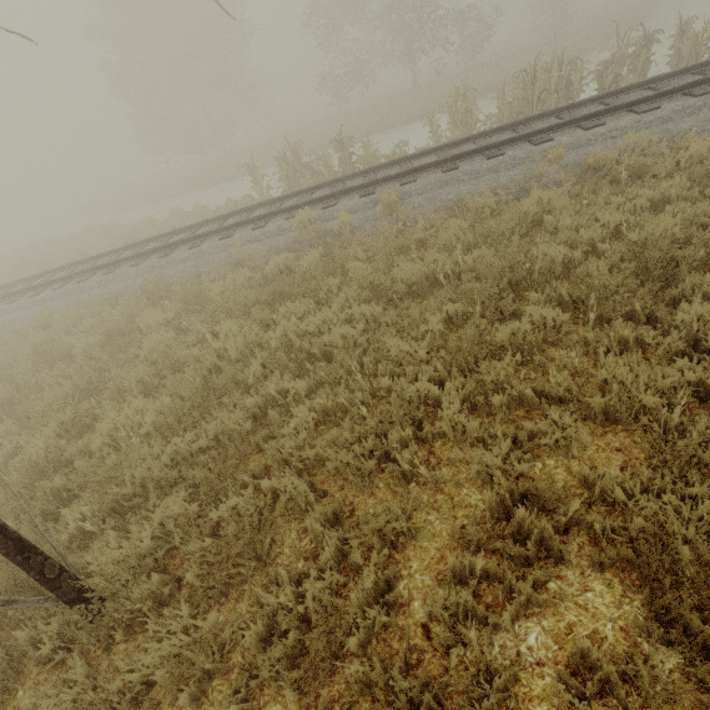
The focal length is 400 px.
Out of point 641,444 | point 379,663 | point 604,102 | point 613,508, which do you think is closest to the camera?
point 379,663

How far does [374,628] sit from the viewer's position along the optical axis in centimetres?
282

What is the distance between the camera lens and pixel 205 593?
10.5 feet

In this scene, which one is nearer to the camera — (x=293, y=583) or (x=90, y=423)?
(x=293, y=583)

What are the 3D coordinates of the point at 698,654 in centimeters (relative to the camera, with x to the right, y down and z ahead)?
(193, 168, 227)

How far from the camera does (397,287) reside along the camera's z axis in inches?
246

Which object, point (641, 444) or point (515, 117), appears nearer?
point (641, 444)

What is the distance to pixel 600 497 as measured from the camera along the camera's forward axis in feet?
10.3

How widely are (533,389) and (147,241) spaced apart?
43.0 ft

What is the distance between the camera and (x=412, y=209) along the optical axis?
8.56m

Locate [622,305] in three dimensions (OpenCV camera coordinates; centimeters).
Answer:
(297, -55, 453)

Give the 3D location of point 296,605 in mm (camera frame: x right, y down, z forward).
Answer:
(-440, 1869, 2938)

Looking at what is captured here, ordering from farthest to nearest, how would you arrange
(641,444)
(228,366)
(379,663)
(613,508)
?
(228,366) → (641,444) → (613,508) → (379,663)

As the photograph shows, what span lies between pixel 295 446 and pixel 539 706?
2800 mm

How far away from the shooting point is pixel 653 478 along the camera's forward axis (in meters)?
2.97

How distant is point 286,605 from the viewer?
3037mm

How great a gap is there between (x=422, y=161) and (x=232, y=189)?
52.2 feet

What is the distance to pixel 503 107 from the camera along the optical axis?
13.8 metres

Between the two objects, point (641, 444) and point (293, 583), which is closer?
point (293, 583)

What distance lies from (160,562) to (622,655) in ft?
12.0

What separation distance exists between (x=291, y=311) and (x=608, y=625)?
213 inches

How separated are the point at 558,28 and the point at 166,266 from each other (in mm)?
32117

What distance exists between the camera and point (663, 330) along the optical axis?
14.2 ft
